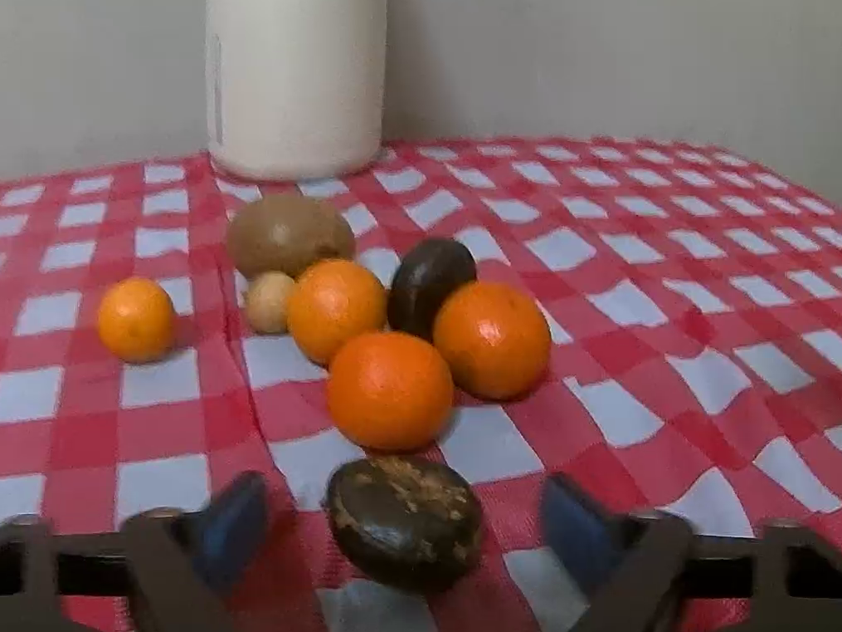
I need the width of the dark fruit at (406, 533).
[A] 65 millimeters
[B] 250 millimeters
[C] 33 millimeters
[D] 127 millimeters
C
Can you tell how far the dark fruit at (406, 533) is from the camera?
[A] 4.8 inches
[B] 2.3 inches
A
